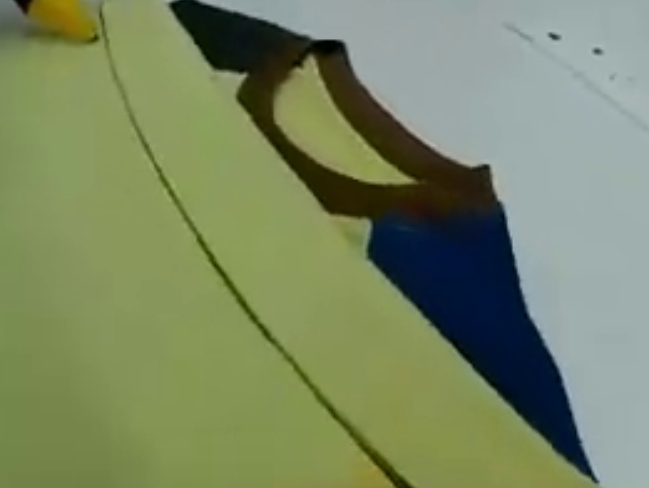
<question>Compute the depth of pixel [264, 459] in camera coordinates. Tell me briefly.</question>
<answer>Pixel [264, 459] has a depth from the camera of 13.2 cm.</answer>
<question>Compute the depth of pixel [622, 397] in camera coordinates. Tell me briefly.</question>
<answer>Pixel [622, 397] has a depth from the camera of 14.9 cm.</answer>
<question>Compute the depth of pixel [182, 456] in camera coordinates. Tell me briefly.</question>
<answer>Pixel [182, 456] has a depth from the camera of 13.2 cm.</answer>
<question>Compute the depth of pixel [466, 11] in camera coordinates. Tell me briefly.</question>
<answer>Pixel [466, 11] has a depth from the camera of 33.1 cm.</answer>
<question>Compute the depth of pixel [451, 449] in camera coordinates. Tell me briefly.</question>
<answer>Pixel [451, 449] has a depth from the camera of 13.2 cm.</answer>
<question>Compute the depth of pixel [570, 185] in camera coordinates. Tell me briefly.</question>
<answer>Pixel [570, 185] has a depth from the camera of 21.8 cm.</answer>
